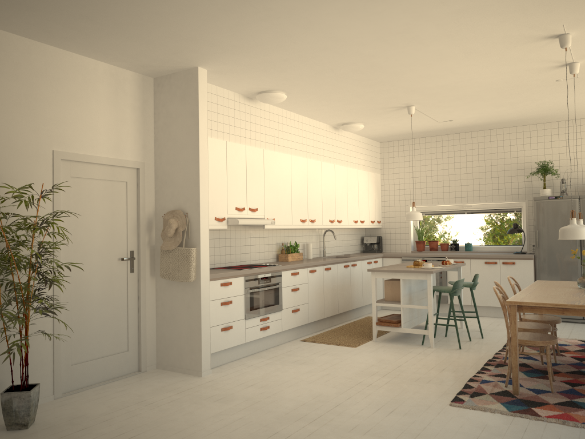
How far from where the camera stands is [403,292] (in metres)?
5.92

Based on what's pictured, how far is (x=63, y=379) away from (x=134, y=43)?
9.35 feet

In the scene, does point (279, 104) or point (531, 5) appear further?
point (279, 104)

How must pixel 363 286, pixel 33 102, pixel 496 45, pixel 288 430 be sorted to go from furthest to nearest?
1. pixel 363 286
2. pixel 496 45
3. pixel 33 102
4. pixel 288 430

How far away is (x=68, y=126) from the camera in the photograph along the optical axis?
430cm

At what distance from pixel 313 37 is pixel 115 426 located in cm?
328

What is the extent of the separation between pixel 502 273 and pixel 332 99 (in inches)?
145

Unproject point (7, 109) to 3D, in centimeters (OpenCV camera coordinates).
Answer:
(-218, -81, 387)

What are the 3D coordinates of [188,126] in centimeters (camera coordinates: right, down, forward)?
(-99, -86, 483)

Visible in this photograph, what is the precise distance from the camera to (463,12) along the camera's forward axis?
12.1 feet

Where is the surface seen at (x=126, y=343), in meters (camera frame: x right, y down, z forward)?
(-1.56, 1.20, 4.77)

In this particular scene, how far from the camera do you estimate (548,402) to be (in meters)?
3.81

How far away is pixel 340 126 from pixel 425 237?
8.56ft

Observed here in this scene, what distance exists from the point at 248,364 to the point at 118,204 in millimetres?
2025

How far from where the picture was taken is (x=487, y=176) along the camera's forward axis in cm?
809

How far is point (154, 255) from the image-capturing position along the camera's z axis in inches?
199

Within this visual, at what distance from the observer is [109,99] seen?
4.65 metres

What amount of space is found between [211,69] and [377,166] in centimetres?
473

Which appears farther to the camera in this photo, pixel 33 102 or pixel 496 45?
pixel 496 45

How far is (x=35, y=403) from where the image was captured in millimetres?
3580

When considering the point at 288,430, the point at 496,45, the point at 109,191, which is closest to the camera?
the point at 288,430

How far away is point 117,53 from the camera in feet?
14.4

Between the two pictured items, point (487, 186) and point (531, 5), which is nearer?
point (531, 5)
